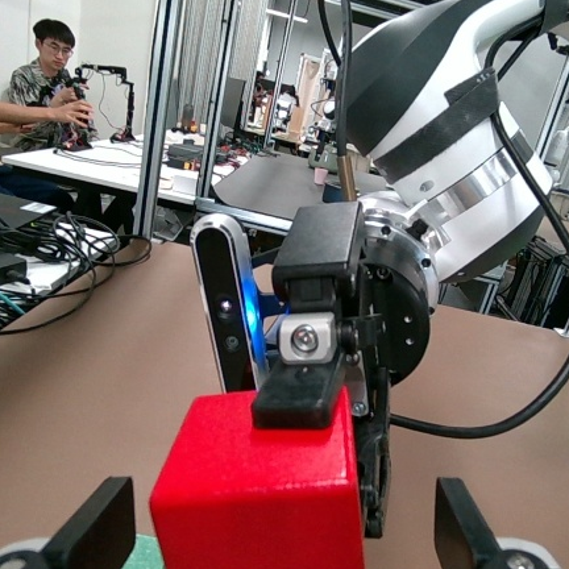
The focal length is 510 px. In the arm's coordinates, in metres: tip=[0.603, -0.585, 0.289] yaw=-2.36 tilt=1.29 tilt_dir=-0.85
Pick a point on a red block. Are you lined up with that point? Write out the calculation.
Red block: at (257, 514)
Spot straight below the gripper: (287, 488)
Gap right in the image ~ -0.009 m
Gap up in the image ~ -0.015 m
Image right, in the arm's axes = (cos(yaw), sin(yaw)) = (cos(-2.36), sin(-2.36)) = (-0.710, -0.704)
Image up, in the arm's axes = (-sin(yaw), cos(yaw)) = (0.704, -0.710)
Move = gap right * image right + gap up * image up = -0.009 * (-0.710, -0.704) + (-0.015) * (0.704, -0.710) = (-0.004, 0.017) m
New position = tip + move = (0.603, -0.585) + (-0.004, 0.017) = (0.599, -0.568) m
Distance to move = sqrt((-0.004)**2 + 0.017**2) = 0.017 m
Lined up (within 0.02 m)? 0.017 < 0.02, so yes
